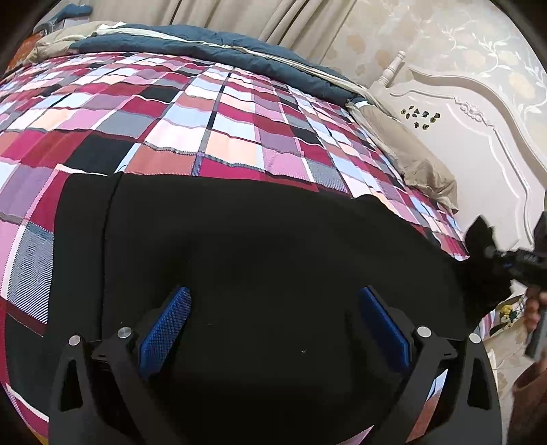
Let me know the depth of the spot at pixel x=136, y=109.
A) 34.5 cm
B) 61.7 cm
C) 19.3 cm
C)
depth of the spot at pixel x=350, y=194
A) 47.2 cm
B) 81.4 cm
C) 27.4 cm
C)
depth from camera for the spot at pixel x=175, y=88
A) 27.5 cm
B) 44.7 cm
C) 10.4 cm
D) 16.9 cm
A)
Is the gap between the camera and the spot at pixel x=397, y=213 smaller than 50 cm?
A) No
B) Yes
B)
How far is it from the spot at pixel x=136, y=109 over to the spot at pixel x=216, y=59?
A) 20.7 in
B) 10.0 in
A)
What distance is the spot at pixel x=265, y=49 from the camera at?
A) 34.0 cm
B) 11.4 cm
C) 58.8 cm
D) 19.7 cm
C)
